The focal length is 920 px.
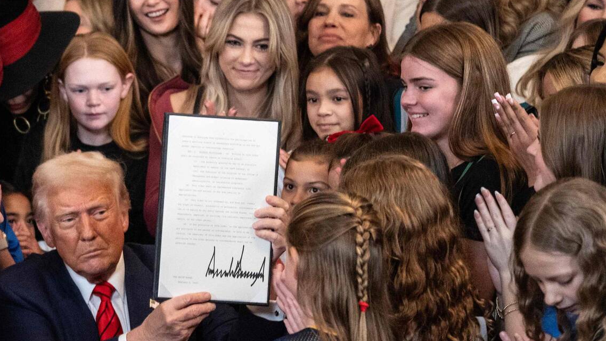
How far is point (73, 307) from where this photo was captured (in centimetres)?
327

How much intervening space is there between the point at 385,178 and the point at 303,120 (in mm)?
1942

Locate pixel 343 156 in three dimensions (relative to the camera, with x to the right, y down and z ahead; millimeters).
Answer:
(160, -56, 3637)

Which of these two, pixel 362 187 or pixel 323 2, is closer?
pixel 362 187

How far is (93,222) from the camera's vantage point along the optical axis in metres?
3.35

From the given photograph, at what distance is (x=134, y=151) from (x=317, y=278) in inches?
95.4

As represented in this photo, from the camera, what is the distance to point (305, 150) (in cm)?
388

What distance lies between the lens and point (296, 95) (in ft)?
15.3

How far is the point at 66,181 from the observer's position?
3.36 meters

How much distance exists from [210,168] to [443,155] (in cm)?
84

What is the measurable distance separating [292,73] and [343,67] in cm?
33

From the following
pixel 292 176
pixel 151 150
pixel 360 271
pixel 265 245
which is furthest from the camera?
pixel 151 150

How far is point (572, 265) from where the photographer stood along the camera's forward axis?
251 centimetres

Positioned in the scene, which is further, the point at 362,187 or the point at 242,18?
the point at 242,18

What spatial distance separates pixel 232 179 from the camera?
117 inches

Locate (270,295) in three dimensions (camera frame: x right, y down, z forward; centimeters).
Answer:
(-12, 47, 341)

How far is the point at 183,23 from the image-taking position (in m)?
5.21

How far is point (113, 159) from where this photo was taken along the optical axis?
15.5ft

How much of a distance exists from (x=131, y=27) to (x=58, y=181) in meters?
2.01

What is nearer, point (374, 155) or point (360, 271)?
point (360, 271)

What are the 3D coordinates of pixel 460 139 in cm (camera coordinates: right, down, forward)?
(62, -12, 358)

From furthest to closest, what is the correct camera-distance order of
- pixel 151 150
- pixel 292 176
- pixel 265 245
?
1. pixel 151 150
2. pixel 292 176
3. pixel 265 245

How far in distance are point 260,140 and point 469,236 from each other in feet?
3.02
